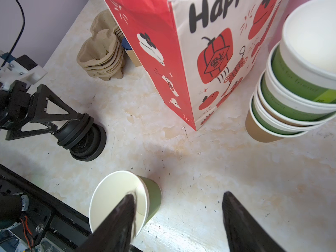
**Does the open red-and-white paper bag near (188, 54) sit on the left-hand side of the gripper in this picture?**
no

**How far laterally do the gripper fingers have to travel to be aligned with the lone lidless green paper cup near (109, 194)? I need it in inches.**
left by 4.0 in

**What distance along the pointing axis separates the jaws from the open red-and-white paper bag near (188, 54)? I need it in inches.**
about 2.5 in

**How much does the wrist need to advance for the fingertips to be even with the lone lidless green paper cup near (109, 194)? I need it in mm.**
about 83 mm

